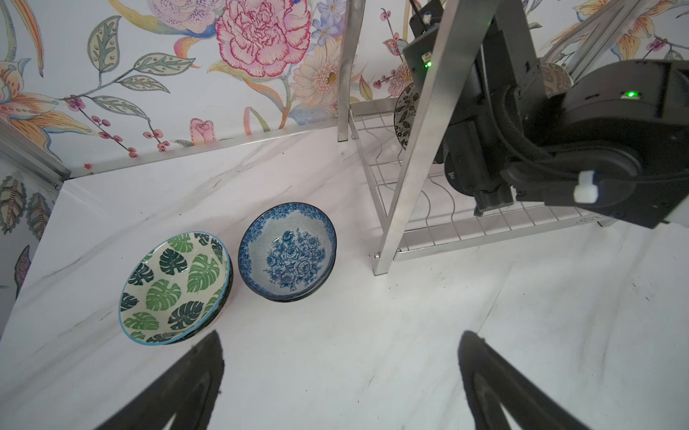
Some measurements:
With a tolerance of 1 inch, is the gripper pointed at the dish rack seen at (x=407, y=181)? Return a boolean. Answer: False
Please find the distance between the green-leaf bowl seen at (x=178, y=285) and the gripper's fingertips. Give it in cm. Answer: 31 centimetres.
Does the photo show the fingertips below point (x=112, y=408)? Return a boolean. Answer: False.
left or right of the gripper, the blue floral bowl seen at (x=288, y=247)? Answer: Left.
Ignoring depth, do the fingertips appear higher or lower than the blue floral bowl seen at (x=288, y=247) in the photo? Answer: Lower.
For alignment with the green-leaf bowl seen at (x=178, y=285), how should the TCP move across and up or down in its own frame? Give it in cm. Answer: 21 centimetres left, 14 centimetres down.
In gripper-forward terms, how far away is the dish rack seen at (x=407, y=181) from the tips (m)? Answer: 0.11 metres.
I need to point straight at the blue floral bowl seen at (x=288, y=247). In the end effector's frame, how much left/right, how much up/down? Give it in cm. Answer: 7 centimetres left, 11 centimetres down.
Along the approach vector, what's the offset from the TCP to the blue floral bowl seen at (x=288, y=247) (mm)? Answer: 213 millimetres.
